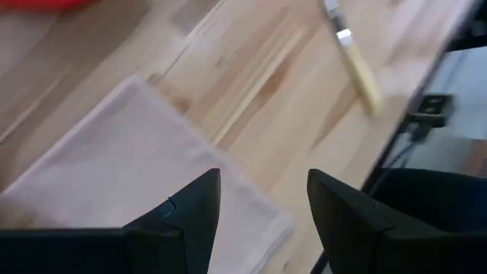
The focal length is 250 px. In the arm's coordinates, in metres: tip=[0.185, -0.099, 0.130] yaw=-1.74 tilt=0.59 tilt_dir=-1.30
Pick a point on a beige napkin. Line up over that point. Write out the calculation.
Beige napkin: pixel (131, 154)
Spot straight below the gripper: (178, 147)
Error right in the image ≈ -0.041 m
Error up in the image ≈ -0.004 m
Image right, in the arm's axes = (cos(yaw), sin(yaw)) = (cos(-1.74), sin(-1.74)) = (-0.168, -0.986)
Image up, in the arm's axes = (-sin(yaw), cos(yaw)) = (0.986, -0.168)
Move = error right × image right + error up × image up = -0.041 × (-0.168, -0.986) + (-0.004) × (0.986, -0.168) = (0.003, 0.041) m
New position = tip + move = (0.185, -0.099) + (0.003, 0.041) = (0.188, -0.058) m
Length of the move = √(0.003² + 0.041²) = 0.041 m
Lined up already (within 0.02 m)? 0.041 ≥ 0.02, so no
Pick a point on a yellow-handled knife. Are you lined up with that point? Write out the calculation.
Yellow-handled knife: pixel (359, 69)
Spot straight below the gripper: (178, 147)
Error right in the image ≈ 0.239 m
Error up in the image ≈ 0.088 m
Image right, in the arm's axes = (cos(yaw), sin(yaw)) = (cos(-1.74), sin(-1.74)) = (-0.168, -0.986)
Image up, in the arm's axes = (-sin(yaw), cos(yaw)) = (0.986, -0.168)
Move = error right × image right + error up × image up = 0.239 × (-0.168, -0.986) + 0.088 × (0.986, -0.168) = (0.047, -0.250) m
New position = tip + move = (0.185, -0.099) + (0.047, -0.250) = (0.232, -0.349) m
Length of the move = √(0.047² + (-0.250)²) = 0.254 m
Lined up (within 0.02 m)? 0.254 ≥ 0.02, so no
